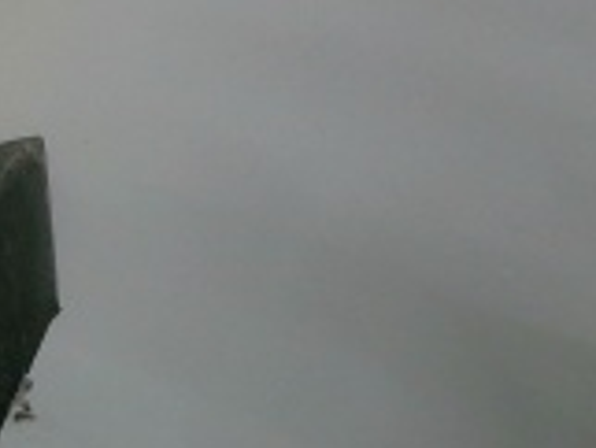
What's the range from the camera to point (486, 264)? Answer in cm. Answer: around 14.1 cm
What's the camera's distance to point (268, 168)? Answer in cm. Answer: around 15.6 cm
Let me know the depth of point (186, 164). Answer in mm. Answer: around 160 mm
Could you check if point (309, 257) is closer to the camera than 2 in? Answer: no
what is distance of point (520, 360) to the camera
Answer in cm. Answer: around 13.4 cm
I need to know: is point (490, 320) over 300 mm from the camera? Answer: no
